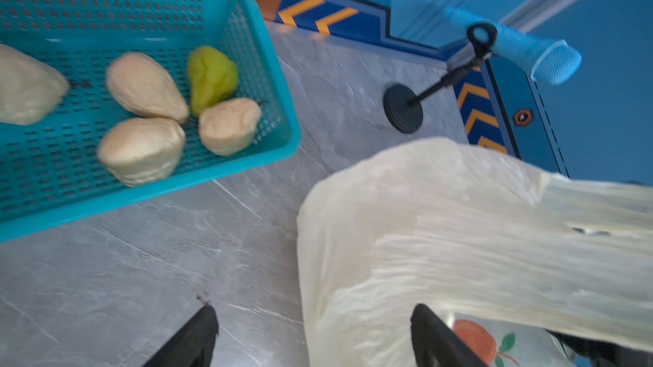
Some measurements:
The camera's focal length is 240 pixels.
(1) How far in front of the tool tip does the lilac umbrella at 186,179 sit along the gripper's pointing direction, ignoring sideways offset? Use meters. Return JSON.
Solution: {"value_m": null}
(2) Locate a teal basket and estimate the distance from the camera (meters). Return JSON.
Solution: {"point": [270, 64], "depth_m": 0.312}
